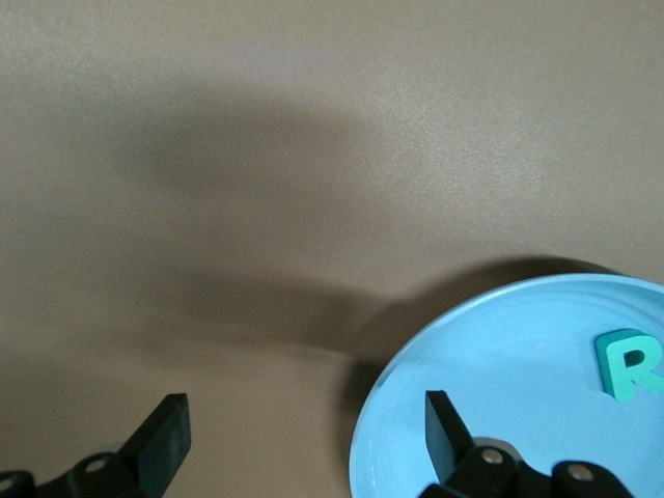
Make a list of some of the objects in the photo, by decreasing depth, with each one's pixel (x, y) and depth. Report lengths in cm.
- blue plate: [518, 362]; 20.1 cm
- teal letter R: [628, 358]; 19.8 cm

